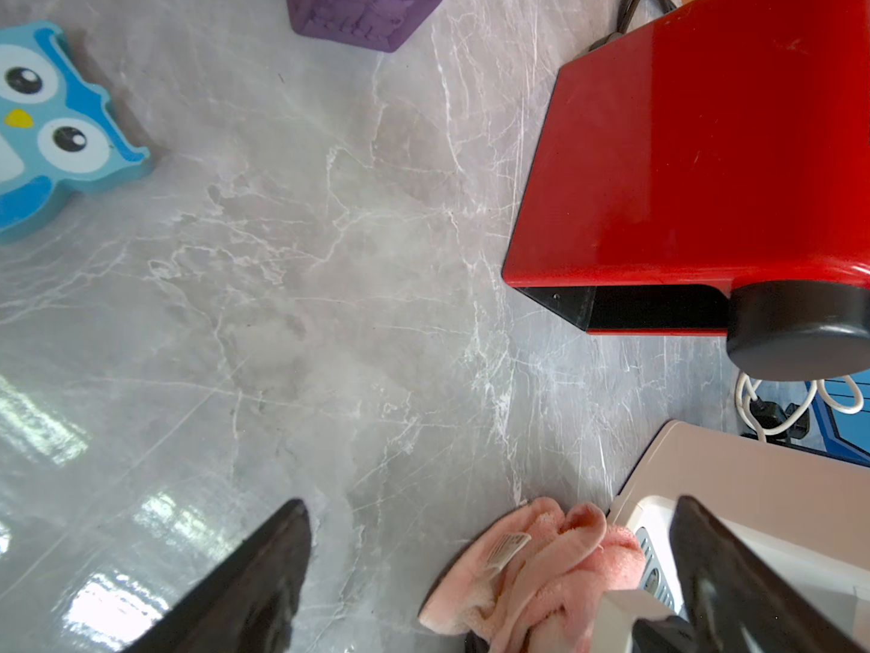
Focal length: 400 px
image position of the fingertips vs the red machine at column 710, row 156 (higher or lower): lower
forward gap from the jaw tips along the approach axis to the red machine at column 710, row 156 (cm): 14.3
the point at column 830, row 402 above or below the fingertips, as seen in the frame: above
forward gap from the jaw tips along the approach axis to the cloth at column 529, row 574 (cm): 8.1
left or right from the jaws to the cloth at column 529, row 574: right
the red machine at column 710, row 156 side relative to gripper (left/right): right
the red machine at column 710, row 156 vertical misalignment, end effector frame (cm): up by 5.4
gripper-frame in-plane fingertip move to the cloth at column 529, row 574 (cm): right by 2.2 and down by 16.2
